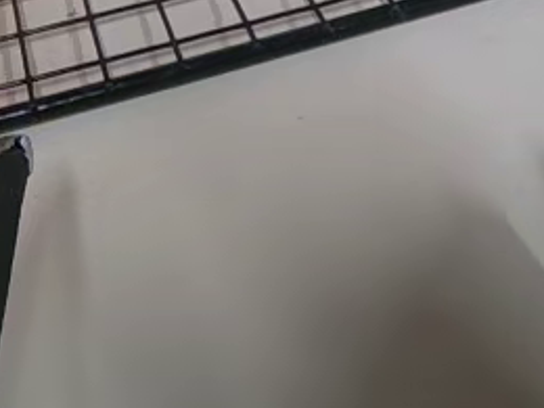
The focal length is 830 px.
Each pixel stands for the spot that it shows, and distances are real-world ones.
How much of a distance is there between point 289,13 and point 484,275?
0.194 feet

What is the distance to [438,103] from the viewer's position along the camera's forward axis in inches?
5.13

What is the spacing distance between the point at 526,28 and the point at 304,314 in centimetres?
6.6

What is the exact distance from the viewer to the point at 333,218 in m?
0.118

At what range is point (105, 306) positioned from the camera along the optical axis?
11.2 cm

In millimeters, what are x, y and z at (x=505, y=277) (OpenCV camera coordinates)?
(31, 9, 112)

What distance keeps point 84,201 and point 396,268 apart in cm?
4.6

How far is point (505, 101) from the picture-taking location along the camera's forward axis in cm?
13.0

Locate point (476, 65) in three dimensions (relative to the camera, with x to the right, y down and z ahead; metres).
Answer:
(0.033, -0.023, 0.135)

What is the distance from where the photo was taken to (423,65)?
0.444ft

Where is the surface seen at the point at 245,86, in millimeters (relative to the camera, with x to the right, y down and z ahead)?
(-4, -19, 135)

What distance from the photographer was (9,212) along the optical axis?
0.104 m

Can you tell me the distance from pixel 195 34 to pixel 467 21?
0.047 metres

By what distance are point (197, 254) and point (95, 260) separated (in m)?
0.014

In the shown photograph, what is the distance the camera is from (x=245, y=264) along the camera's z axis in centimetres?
11.5

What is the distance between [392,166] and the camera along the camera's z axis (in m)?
0.123

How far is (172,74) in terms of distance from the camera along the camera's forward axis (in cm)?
13.8
